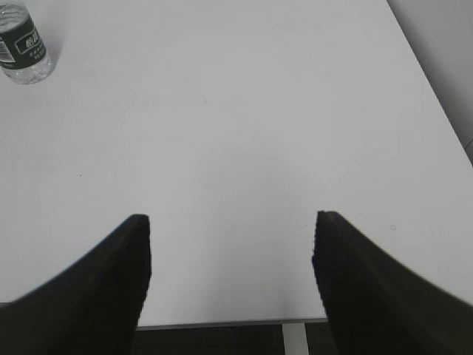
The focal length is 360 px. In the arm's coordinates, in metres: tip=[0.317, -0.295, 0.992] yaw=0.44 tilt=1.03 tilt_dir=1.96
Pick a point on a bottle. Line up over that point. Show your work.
Bottle: pixel (23, 48)
Where the gripper would land: (209, 347)
Error right in the picture ≈ -0.228 m
Error up in the picture ≈ 0.314 m
Picture right, in the arm's axes = (cos(yaw), sin(yaw)) = (cos(0.44), sin(0.44)) = (0.905, 0.426)
Picture up, in the arm's axes = (-sin(yaw), cos(yaw)) = (-0.426, 0.905)
Move = error right × picture right + error up × picture up = -0.228 × (0.905, 0.426) + 0.314 × (-0.426, 0.905) = (-0.340, 0.187) m
Goal = tip + move = (0.317, -0.295) + (-0.340, 0.187) = (-0.023, -0.108) m
Distance to move = √((-0.340)² + 0.187²) = 0.388 m
Lined up already (within 0.02 m)? 0.388 ≥ 0.02, so no
